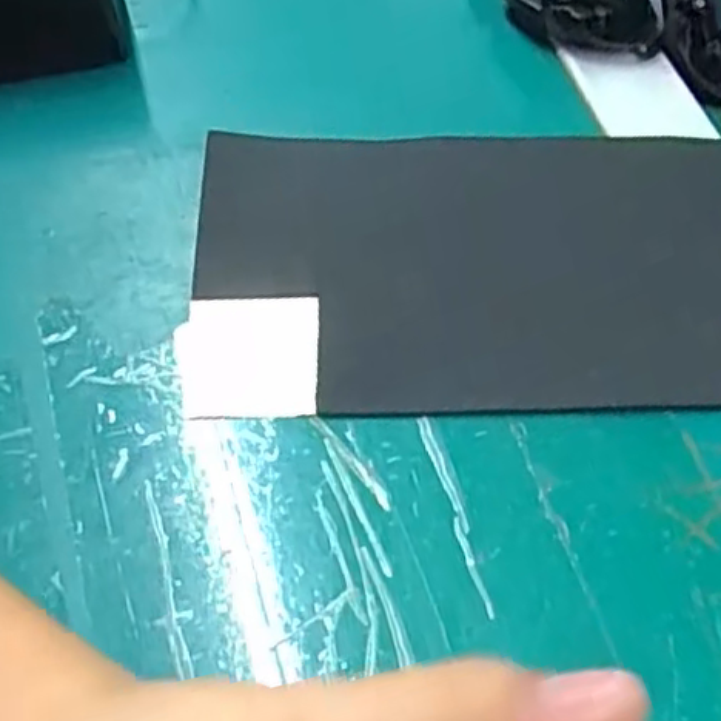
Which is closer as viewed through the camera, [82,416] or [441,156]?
[82,416]

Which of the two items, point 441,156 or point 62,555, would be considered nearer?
point 62,555

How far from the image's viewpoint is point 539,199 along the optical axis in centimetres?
30.3

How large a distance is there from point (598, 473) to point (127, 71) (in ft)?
0.744

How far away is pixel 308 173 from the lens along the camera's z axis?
1.032 ft

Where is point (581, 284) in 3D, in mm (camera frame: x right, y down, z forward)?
(70, -24, 295)

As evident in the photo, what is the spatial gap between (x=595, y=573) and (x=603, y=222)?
115 millimetres

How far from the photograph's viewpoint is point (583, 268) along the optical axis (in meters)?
0.295

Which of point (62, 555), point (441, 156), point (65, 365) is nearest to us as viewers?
point (62, 555)

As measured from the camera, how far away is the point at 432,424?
274 millimetres

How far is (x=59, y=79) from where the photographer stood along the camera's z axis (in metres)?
0.348

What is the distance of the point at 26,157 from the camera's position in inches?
13.38

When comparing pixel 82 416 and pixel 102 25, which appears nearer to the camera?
pixel 82 416

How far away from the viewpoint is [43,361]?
0.288 meters

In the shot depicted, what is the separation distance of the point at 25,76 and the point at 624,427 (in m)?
0.249

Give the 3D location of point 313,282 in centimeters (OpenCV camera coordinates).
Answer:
(-1.5, -2.4, 29.2)

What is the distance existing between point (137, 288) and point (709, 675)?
0.659 feet

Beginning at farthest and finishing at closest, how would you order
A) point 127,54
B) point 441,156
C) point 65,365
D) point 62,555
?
1. point 127,54
2. point 441,156
3. point 65,365
4. point 62,555

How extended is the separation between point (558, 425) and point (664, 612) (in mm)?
59

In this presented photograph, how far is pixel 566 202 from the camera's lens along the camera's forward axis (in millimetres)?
304

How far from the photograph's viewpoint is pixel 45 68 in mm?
348

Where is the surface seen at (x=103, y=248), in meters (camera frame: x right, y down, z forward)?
(-0.085, -0.037, 0.310)

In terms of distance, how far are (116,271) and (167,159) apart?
0.049 m
